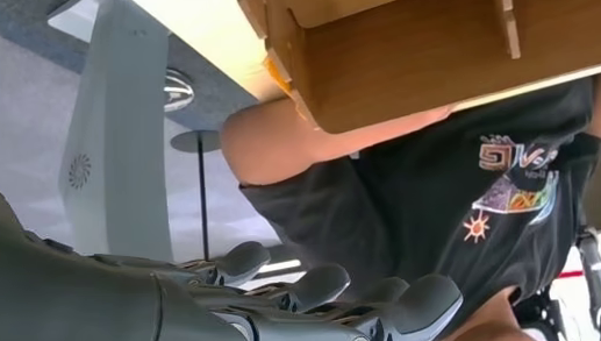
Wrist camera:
Query: Which is closest to the camera between pixel (260, 122) and pixel (462, 102)?
Result: Pixel (462, 102) is closer.
Query: Distance from camera to pixel (419, 62): does it exceed 19 cm? True or false?
Result: true
Query: Which is at less depth: pixel (546, 198) or pixel (303, 210)?
Result: That's pixel (303, 210).
Query: Straight-line distance, pixel (546, 198) to pixel (260, 122), in centimetres? No need to be exact.
Result: I get 51 cm.
Query: Relative to the camera, is pixel (423, 251) nearer than pixel (393, 57)? True or false?
Result: false
